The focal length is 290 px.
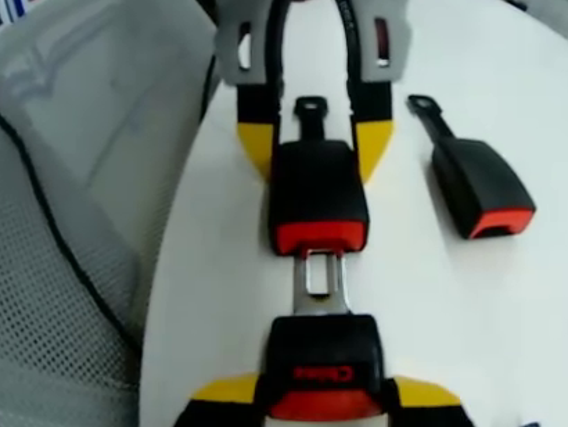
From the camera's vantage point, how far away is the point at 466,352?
0.375ft

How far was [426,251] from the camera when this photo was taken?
15.2 centimetres

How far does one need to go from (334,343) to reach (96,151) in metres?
0.195

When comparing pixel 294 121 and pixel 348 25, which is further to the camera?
pixel 294 121

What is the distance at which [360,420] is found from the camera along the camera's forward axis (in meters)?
0.104

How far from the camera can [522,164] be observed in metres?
0.188

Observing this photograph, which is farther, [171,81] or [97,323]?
[171,81]

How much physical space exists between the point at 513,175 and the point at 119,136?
0.278 meters

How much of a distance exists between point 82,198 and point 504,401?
0.275m

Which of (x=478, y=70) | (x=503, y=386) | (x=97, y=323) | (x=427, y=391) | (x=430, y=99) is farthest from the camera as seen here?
(x=478, y=70)

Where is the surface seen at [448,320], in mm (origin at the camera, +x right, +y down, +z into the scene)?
(84, 54, 126)

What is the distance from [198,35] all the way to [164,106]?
4.69 inches

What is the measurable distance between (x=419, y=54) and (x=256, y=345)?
1.260 feet

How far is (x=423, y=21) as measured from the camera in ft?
1.422

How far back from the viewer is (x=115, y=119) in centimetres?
19.4

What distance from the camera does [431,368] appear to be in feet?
0.372

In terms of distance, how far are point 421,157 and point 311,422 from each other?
18.7cm

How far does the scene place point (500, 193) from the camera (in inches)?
5.33

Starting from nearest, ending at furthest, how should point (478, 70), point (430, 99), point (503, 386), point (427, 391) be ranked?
point (427, 391) → point (503, 386) → point (430, 99) → point (478, 70)

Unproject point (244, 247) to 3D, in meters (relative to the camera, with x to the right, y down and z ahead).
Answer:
(-0.023, 0.019, 0.167)

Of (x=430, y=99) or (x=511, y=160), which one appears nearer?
(x=511, y=160)

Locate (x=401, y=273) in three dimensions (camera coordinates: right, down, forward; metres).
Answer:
(0.063, 0.032, 0.146)

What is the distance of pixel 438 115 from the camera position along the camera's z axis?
21.8cm
